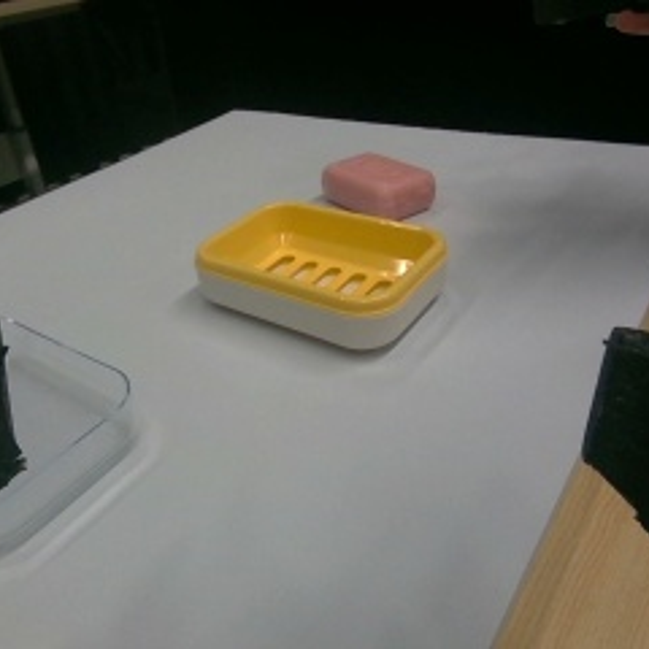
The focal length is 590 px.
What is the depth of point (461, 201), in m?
0.445
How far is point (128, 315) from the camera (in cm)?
36.6
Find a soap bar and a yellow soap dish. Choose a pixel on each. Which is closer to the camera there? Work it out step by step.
Soap bar: pixel (377, 185), depth ~ 41.6 cm
Yellow soap dish: pixel (320, 269), depth ~ 36.3 cm
Compare the depths: 36.3 < 41.6
Answer: yellow soap dish
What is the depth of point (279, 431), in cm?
26.5
